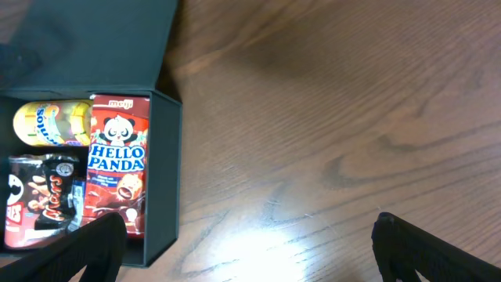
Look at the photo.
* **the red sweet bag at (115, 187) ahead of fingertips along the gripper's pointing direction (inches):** 5.7
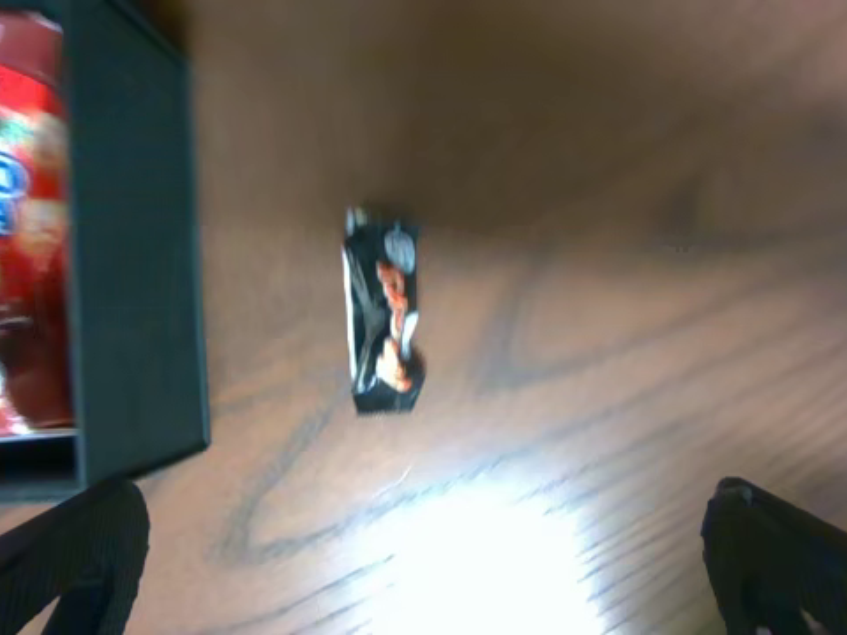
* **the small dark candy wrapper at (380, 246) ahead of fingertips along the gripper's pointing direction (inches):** 6.0
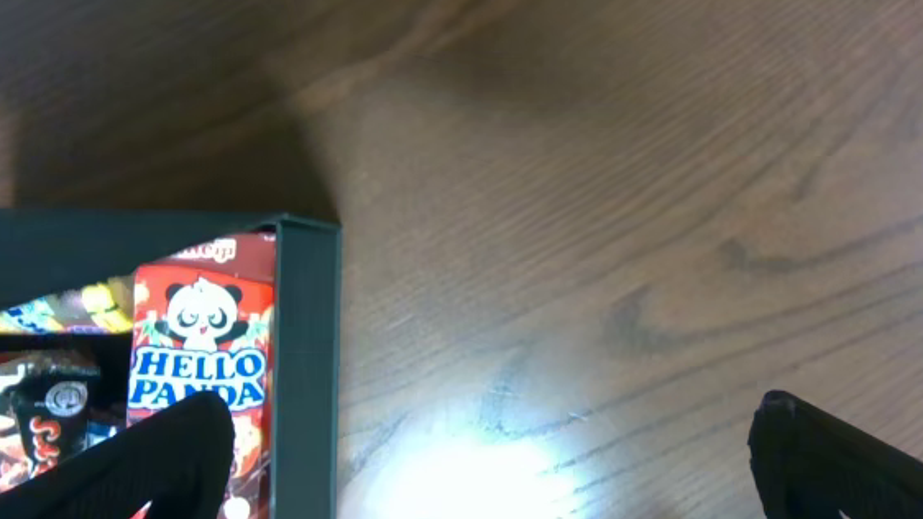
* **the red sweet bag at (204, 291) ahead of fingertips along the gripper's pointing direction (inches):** 4.9
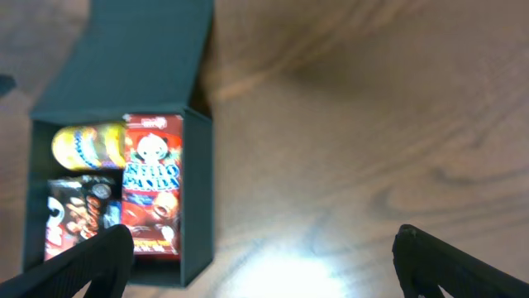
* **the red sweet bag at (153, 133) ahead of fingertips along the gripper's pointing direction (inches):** 7.4
